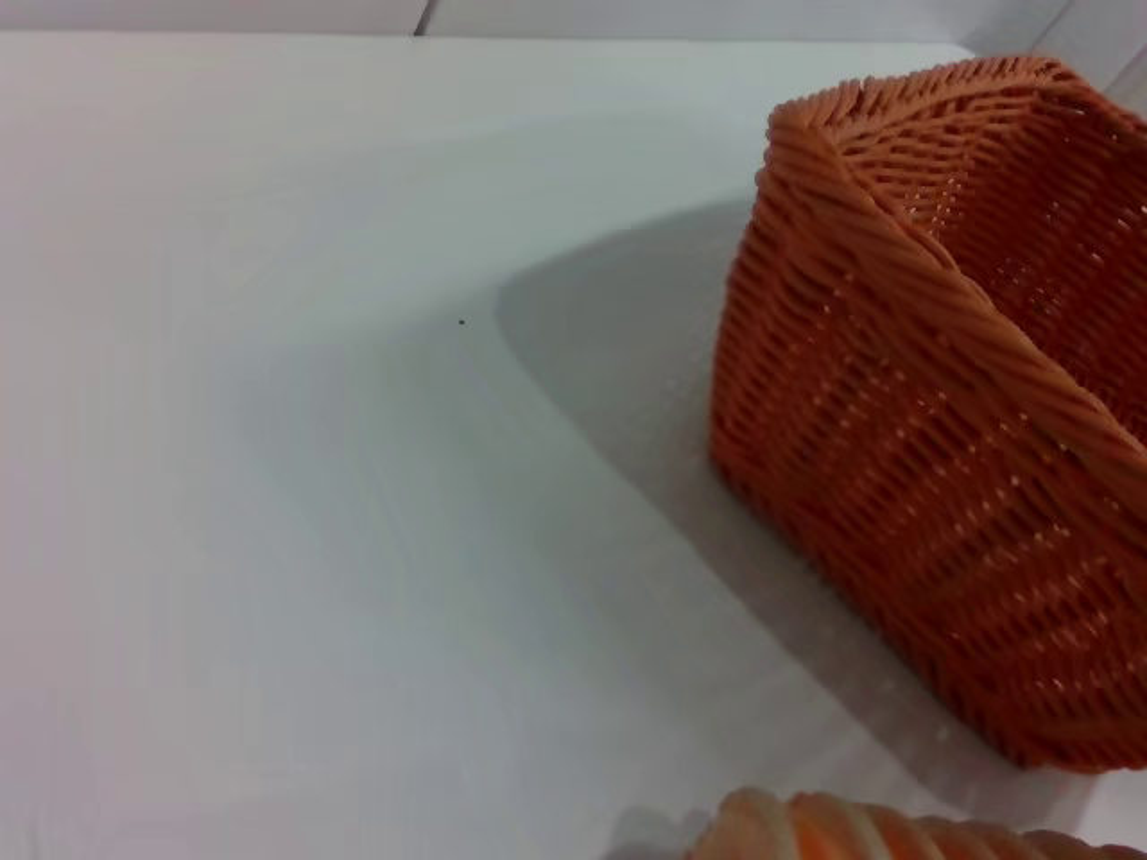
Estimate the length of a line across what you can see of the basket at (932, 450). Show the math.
Real span ≈ 18.0 cm
Opposite edges: (928, 70), (928, 685)
Apparent span = 685 − 70 = 615 px
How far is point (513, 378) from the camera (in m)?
0.29
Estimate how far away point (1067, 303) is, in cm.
43.4
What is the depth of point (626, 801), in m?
0.21
